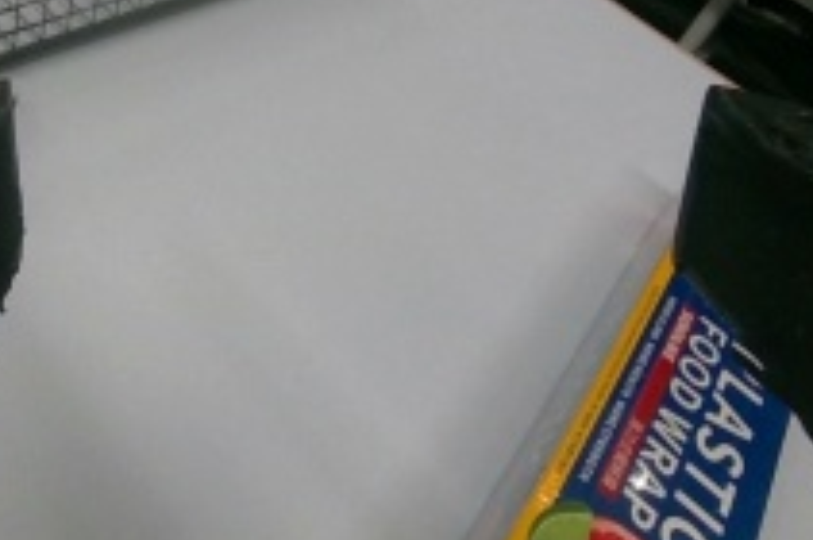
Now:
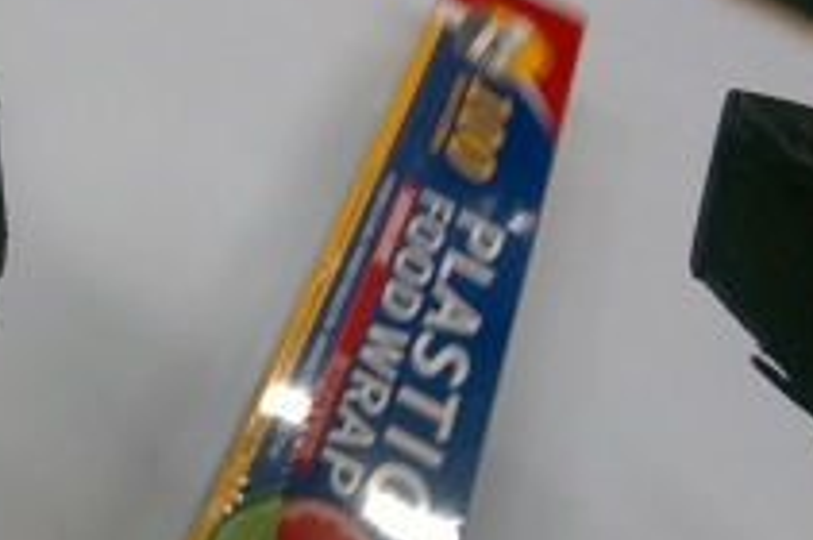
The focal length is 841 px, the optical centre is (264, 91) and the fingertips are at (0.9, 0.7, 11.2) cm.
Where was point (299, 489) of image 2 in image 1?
[606, 512]
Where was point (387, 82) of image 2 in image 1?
[633, 238]
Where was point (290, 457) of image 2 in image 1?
[598, 484]
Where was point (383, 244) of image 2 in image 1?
[669, 346]
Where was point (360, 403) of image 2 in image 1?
[653, 462]
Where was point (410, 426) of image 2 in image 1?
[695, 495]
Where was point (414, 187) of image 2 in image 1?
[692, 311]
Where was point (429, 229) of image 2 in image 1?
[707, 346]
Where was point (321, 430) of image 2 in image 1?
[623, 472]
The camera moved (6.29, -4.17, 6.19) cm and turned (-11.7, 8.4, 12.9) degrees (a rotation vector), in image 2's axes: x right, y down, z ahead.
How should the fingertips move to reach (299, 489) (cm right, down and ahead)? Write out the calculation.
Match in image 1: (606, 512)
Lens distortion: small
Corrected for the turn = (606, 512) rotated by (11.7, -8.4, -12.9) degrees = (509, 239)
Shift in y = 239 − 489 = -250 px
Pixels from centre = 239 − 91 = 148 px
Depth = (focal length × move down − pixels from centre × move ahead) ÷ shift = (841 × (-4.17) − 148 × 6.19) ÷ (-250) = (-3506.97 − 916.12) ÷ (-250) = -4423.09 ÷ (-250) = 17.7 cm
Right of the camera = (x − centre x) × depth ÷ focal length = (299 − 264) × 17.7 ÷ 841 = 0.7 cm
Down from the camera = (y − centre y) × depth ÷ focal length = (489 − 91) × 17.7 ÷ 841 = 8.4 cm
From the fingertips = (right, down, depth) − fingertips = (0.7, 8.4, 17.7) − (0.9, 0.7, 11.2) = (-0.2, 7.7, 6.5) cm
Is that point where the fingertips would close? no
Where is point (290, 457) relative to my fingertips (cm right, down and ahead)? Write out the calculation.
Match in image 1: (598, 484)
Lens distortion: small
Corrected for the turn = (598, 484) rotated by (11.7, -8.4, -12.9) degrees = (499, 218)
Shift in y = 218 − 457 = -239 px
Pixels from centre = 218 − 91 = 127 px
Depth = (focal length × move down − pixels from centre × move ahead) ÷ shift = (841 × (-4.17) − 127 × 6.19) ÷ (-239) = (-3506.97 − 786.13) ÷ (-239) = -4293.1 ÷ (-239) = 18.0 cm
Right of the camera = (x − centre x) × depth ÷ focal length = (290 − 264) × 18.0 ÷ 841 = 0.6 cm
Down from the camera = (y − centre y) × depth ÷ focal length = (457 − 91) × 18.0 ÷ 841 = 7.8 cm
From the fingertips = (right, down, depth) − fingertips = (0.6, 7.8, 18.0) − (0.9, 0.7, 11.2) = (-0.3, 7.1, 6.8) cm
Is that point where the fingertips would close? no
